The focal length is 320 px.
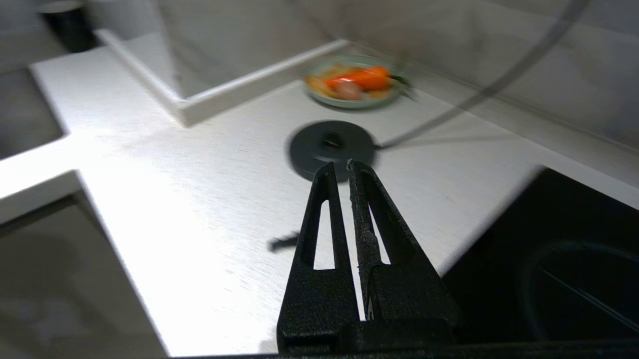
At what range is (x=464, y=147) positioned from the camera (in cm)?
51.9

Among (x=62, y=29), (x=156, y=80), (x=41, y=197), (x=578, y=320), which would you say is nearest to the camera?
(x=578, y=320)

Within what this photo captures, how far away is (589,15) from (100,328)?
1066 mm

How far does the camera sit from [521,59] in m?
0.503

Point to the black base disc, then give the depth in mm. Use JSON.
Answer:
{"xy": [329, 147], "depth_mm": 492}

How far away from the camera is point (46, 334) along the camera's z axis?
2.093 ft

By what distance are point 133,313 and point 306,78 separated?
2.258 ft

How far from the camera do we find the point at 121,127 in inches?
22.26

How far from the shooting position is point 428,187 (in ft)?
1.508

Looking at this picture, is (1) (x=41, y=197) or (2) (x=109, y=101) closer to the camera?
(1) (x=41, y=197)

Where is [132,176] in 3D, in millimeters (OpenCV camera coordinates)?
(-281, -8, 479)

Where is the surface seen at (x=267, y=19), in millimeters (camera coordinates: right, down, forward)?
(-94, -293, 575)

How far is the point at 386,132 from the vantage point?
546 mm

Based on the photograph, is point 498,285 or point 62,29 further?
point 62,29

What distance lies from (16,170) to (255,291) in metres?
0.443

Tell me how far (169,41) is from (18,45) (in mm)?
597

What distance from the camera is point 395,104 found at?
1.992 ft

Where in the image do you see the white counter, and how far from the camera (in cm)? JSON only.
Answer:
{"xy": [199, 189], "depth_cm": 46.0}

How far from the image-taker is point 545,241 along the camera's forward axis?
0.387 m
